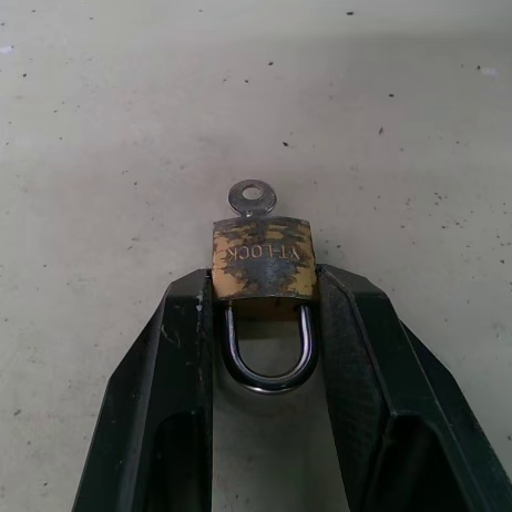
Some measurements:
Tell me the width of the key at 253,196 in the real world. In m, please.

0.012 meters.

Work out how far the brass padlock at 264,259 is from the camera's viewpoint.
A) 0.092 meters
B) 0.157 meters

A)

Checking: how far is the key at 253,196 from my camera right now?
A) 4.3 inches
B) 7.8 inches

A)

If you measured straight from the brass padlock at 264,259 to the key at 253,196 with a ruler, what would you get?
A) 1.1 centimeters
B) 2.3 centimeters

B)

